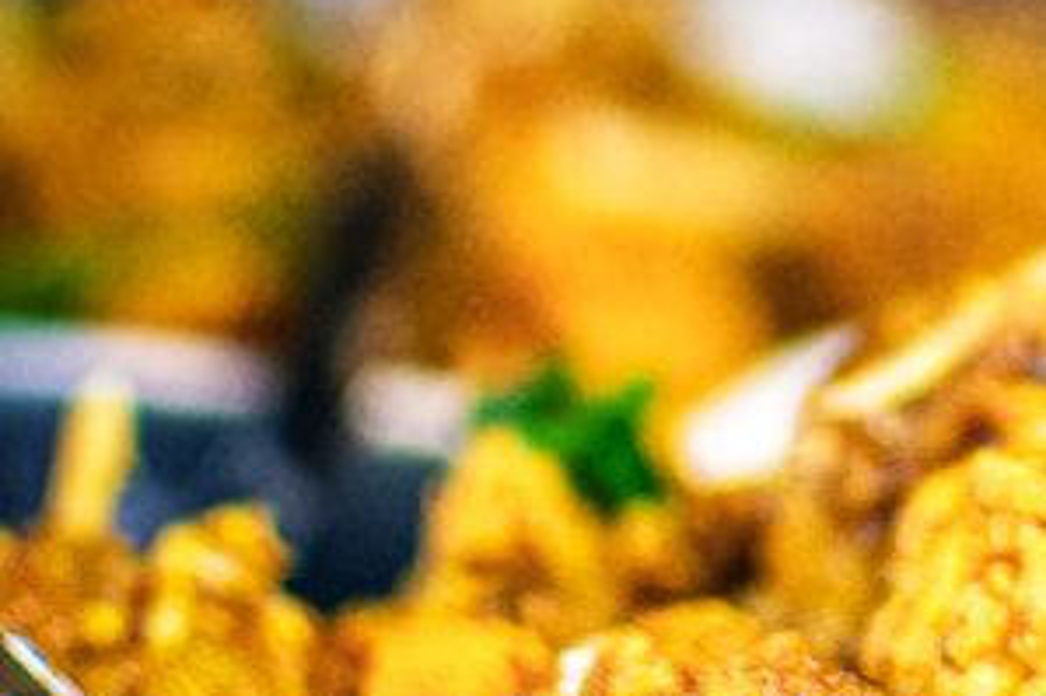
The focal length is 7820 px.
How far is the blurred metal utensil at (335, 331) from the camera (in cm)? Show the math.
Edge pixels: (390, 147), (295, 471)
Physical span ≈ 3.1 cm
Apparent span = √((390 − 295)² + (471 − 147)²) = 338 px
Distance from the camera = focal length × physical span ÷ apparent span = 7820 × 3.1 ÷ 338 = 71.7 cm
